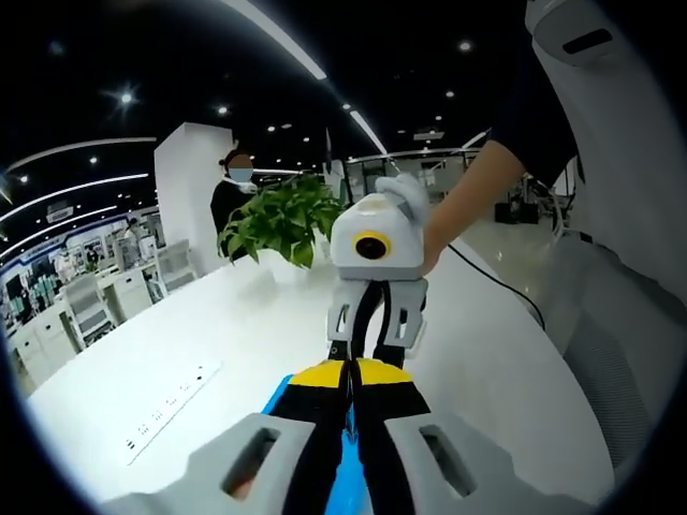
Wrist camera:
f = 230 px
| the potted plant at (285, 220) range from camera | 0.588 metres |
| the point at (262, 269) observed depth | 0.918 metres |
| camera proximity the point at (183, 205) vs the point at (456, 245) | The point at (456, 245) |
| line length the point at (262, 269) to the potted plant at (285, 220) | 0.411 metres |
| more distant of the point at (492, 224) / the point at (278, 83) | The point at (492, 224) |
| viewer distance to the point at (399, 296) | 0.181 metres |
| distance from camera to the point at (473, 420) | 0.177 metres |
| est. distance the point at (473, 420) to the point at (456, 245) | 0.738 metres |
